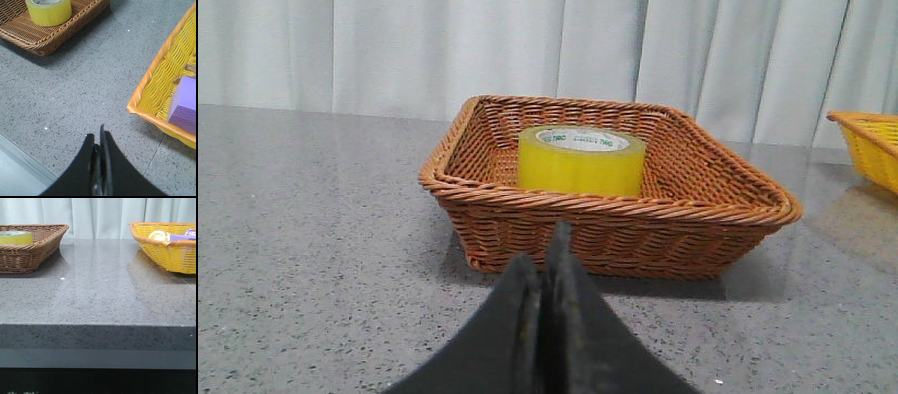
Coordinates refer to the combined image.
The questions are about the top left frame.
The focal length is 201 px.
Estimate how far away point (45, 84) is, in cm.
41.5
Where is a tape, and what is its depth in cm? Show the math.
Location: (48, 10)
Edge pixels: (29, 13), (71, 13)
Span in pixels = 71 - 29 = 42 px
Physical span ≈ 10.5 cm
Distance from the camera = focal length * physical span / span in pixels = 201 * 10.5 / 42 = 50.2 cm
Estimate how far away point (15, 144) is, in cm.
33.8
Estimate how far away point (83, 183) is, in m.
0.067
